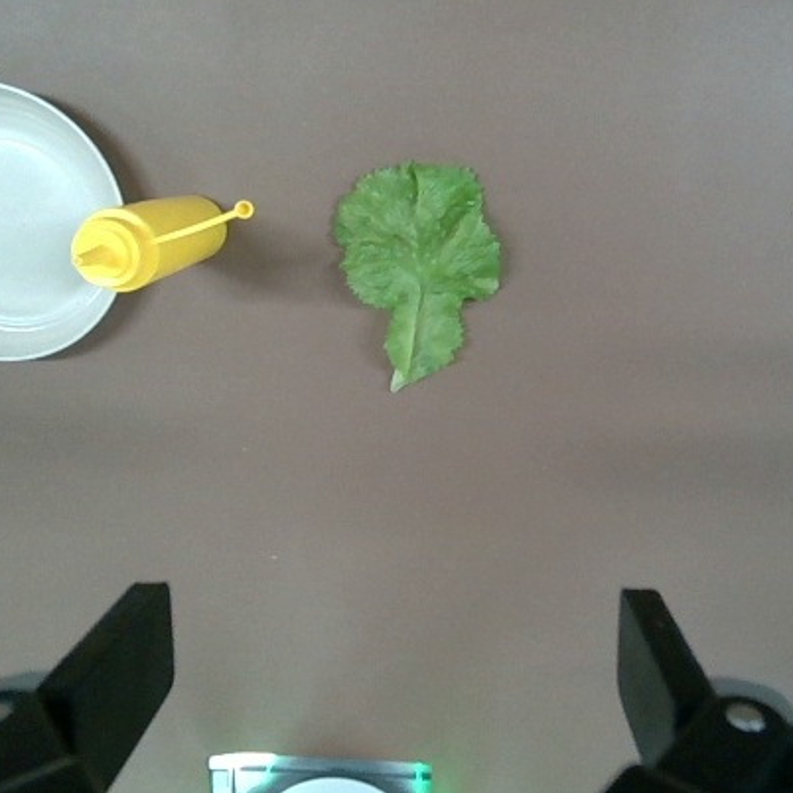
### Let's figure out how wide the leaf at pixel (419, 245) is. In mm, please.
110 mm

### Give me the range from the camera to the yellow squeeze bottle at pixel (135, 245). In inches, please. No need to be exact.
16 in

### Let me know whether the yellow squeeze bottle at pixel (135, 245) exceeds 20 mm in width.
yep

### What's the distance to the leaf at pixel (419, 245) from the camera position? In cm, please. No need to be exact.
55 cm

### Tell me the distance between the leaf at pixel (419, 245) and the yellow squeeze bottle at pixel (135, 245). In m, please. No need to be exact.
0.20 m

